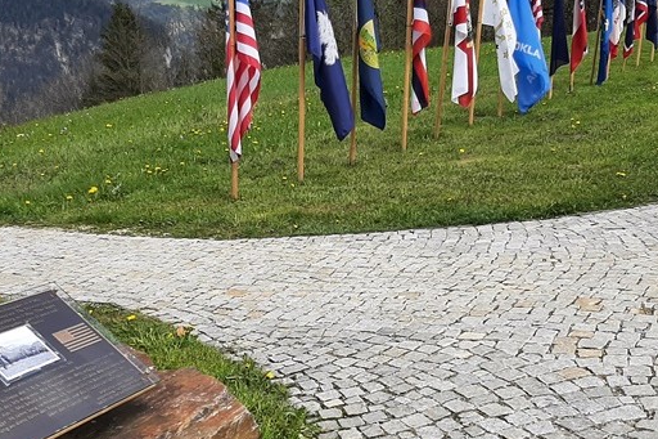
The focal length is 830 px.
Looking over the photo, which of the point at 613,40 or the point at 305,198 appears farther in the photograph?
the point at 613,40

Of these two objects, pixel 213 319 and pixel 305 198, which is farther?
pixel 305 198

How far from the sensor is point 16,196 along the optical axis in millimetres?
12021

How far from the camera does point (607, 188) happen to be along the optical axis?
1063 cm

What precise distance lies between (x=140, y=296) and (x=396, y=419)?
326 centimetres

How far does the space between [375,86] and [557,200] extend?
335cm

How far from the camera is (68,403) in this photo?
3.74 metres

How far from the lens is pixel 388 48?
1777 inches

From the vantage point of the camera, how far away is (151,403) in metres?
4.15

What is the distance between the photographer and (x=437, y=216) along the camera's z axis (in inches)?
383

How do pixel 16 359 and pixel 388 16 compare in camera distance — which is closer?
pixel 16 359

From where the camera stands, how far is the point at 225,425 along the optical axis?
4076 millimetres

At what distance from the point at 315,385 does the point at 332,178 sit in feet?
22.7

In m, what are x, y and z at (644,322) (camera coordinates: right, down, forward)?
(2.37, 0.78, 6.35)

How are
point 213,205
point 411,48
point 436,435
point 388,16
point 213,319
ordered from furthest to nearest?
point 388,16
point 411,48
point 213,205
point 213,319
point 436,435

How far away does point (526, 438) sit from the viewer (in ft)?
15.5

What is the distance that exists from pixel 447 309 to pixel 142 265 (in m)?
3.34

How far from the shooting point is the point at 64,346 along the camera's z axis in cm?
407

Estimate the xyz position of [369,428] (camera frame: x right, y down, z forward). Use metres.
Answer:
(0.24, 1.25, 4.94)

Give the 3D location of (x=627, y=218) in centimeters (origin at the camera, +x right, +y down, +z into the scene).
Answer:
(332, 0, 949)

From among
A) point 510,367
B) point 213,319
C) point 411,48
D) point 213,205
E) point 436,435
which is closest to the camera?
point 436,435

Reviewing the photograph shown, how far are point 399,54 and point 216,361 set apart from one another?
96.6 ft

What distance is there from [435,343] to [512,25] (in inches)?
389
